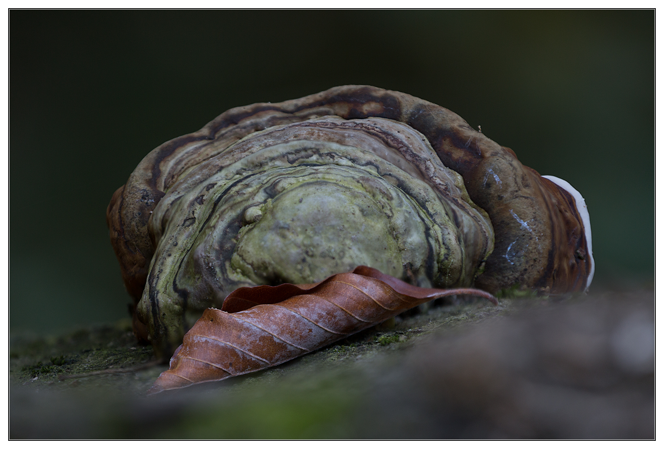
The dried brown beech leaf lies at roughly 12.9 centimeters from the camera.
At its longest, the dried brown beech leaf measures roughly 7.0 centimeters.
